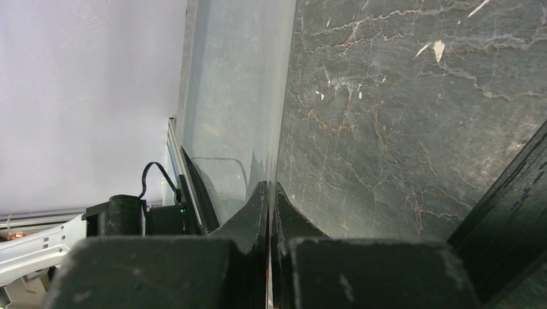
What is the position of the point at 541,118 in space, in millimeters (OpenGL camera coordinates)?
(80, 11, -82)

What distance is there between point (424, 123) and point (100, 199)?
0.841m

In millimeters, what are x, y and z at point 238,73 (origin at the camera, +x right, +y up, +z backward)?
(-35, 87, -292)

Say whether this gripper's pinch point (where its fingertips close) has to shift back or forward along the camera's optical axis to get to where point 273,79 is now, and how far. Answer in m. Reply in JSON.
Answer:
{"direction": "forward", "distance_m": 0.077}

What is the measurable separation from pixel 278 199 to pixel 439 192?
6.3 cm

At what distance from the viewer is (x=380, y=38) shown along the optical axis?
13.2 centimetres

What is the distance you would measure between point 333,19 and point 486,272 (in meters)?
0.141

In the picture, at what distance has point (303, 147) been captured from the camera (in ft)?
0.624

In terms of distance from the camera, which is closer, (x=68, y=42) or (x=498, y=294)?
(x=498, y=294)

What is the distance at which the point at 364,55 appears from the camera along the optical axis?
0.461 ft

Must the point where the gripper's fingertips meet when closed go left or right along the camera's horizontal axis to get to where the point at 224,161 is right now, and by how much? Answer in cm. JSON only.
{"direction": "left", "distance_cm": 5.6}

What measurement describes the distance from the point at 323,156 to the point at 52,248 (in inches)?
17.95

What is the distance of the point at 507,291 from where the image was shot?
0.295 feet

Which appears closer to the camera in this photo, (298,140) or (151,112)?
(298,140)

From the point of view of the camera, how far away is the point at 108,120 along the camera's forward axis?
2.109 ft

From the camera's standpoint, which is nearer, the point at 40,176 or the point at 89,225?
the point at 89,225

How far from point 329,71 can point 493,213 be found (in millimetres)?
108

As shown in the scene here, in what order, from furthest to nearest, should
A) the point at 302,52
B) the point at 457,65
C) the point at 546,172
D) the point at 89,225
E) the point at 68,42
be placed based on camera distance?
the point at 68,42
the point at 89,225
the point at 302,52
the point at 457,65
the point at 546,172

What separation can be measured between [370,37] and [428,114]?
51 millimetres

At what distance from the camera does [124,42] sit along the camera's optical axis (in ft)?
1.866

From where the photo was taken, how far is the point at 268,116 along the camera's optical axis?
0.236m

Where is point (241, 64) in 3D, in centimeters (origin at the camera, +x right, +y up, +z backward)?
(-3.1, 9.3, -28.2)

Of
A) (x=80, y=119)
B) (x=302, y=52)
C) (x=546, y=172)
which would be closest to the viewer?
(x=546, y=172)

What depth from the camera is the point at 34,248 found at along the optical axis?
419 millimetres

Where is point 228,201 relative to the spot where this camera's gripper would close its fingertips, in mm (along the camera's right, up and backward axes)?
(-49, -37, -176)

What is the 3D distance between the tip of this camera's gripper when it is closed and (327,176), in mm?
40

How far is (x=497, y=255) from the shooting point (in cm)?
9.1
